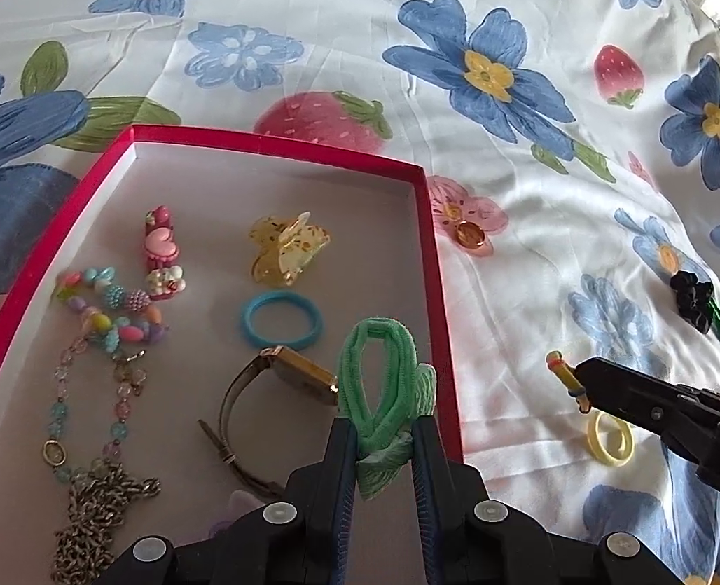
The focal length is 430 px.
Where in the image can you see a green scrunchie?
(381, 381)

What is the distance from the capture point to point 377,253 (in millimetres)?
264

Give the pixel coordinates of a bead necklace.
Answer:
(111, 318)

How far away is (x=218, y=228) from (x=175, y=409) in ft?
0.377

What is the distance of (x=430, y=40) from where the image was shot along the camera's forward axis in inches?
18.79

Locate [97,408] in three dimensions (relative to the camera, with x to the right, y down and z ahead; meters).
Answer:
(-0.118, 0.049, 0.162)

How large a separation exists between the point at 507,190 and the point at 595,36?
0.438 m

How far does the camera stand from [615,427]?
0.740ft

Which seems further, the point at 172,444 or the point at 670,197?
the point at 670,197

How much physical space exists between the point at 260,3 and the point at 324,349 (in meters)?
0.405

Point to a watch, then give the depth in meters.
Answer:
(293, 381), 0.187 meters

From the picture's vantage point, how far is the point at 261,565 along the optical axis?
62 millimetres

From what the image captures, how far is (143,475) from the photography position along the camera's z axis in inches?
5.98

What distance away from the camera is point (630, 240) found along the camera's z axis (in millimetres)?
390

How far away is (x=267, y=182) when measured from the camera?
281mm

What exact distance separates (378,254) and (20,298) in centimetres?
20.6

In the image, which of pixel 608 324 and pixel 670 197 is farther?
pixel 670 197

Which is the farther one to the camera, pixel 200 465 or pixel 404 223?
pixel 404 223

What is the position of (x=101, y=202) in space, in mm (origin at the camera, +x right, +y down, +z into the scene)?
(-163, -59, 235)

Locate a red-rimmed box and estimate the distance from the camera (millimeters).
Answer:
[433, 276], 227 millimeters

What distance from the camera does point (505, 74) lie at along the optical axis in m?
0.507
